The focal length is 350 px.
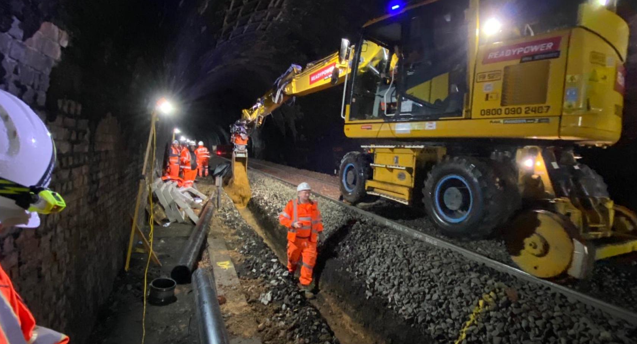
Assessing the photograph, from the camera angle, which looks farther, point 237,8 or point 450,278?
point 237,8

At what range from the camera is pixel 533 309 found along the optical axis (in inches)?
135

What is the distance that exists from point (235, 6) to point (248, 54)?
654 centimetres

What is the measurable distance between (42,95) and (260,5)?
9955 mm

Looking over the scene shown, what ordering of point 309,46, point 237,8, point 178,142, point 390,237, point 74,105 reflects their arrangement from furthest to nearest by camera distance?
point 309,46, point 178,142, point 237,8, point 390,237, point 74,105

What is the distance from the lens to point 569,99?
3948 millimetres

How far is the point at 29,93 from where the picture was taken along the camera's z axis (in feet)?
7.40

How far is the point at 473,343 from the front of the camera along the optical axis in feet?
10.9

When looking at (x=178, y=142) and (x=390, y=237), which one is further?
(x=178, y=142)

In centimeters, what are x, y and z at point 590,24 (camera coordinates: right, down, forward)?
(326, -176, 403)

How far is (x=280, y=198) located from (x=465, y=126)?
19.4 ft

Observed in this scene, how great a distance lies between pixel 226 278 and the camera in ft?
18.5

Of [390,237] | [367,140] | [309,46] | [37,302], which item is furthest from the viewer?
[309,46]

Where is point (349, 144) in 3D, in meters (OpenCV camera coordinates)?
(1.39, -1.25, 15.54)

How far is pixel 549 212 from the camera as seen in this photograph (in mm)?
4098

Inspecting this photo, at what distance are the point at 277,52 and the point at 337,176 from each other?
6614 millimetres

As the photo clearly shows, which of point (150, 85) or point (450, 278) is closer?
point (450, 278)

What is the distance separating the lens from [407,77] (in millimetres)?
5958

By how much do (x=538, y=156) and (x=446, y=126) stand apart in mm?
1429

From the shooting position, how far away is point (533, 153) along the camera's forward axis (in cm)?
513

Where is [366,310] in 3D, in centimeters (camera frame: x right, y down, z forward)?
(65, 186, 462)

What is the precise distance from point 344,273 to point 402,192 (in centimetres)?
187

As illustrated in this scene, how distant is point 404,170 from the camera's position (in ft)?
20.2
